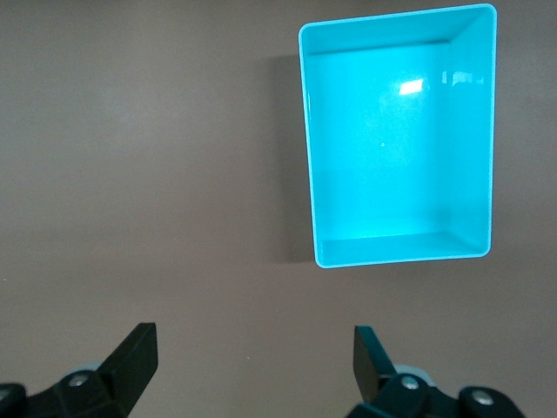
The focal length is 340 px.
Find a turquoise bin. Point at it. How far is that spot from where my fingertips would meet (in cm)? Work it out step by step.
Where the fingertips would meet: pixel (258, 333), depth ~ 16.4 cm
Turquoise bin: pixel (399, 86), depth ~ 51.6 cm
Ahead = object depth - fingertip depth = 51.6 - 16.4 = 35.2 cm
Right of the fingertips ~ 19.3 cm
Down from the fingertips ~ -25.0 cm
Total distance = sqrt(ahead**2 + right**2 + down**2) = sqrt(35.2**2 + 19.3**2 + (-25.0)**2) = 47.3 cm
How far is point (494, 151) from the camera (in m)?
0.530
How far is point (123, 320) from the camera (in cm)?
61.3
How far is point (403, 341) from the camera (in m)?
0.597
